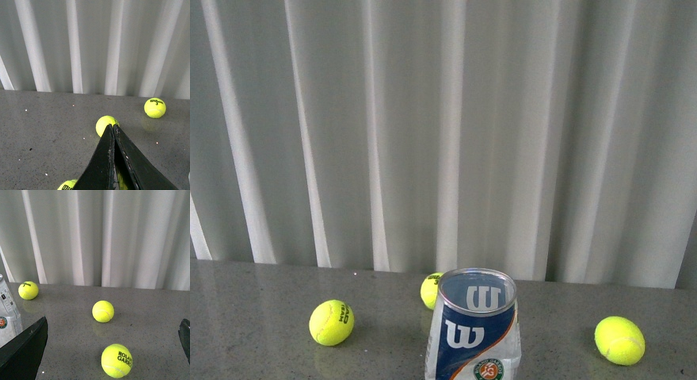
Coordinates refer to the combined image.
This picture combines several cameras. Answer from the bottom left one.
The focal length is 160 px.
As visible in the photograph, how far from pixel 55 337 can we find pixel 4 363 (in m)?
0.407

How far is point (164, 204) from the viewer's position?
512 millimetres

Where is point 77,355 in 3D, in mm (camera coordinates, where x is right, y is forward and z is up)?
(-44, 391, -177)

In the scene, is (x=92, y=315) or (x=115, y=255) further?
(x=115, y=255)

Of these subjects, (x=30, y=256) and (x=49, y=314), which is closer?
(x=49, y=314)

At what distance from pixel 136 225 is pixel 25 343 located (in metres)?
0.605

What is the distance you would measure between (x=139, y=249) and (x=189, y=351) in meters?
0.588

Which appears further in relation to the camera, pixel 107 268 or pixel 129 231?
pixel 107 268

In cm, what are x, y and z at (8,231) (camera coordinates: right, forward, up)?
(-33.6, 61.9, 20.8)

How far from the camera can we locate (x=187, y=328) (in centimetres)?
8.9

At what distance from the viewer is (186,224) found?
0.575 metres

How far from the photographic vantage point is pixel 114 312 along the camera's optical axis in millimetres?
547

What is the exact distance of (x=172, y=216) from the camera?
54.8 centimetres

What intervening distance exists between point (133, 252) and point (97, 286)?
0.734ft

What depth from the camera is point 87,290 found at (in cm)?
68.2

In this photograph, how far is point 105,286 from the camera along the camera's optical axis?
0.716 metres

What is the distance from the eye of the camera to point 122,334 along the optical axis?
454mm
